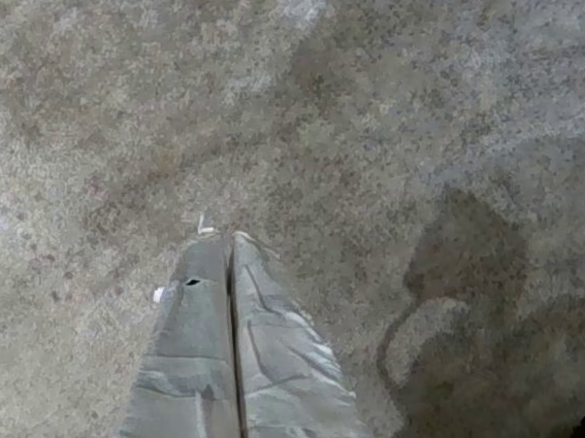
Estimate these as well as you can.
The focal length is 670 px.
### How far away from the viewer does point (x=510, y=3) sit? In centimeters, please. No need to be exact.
59

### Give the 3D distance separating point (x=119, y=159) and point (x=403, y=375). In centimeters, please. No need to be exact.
30

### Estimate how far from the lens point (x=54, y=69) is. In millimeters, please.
531

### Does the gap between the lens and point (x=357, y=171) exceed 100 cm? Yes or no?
no

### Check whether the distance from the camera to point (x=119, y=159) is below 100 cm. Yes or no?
yes

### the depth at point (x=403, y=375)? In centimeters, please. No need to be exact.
57

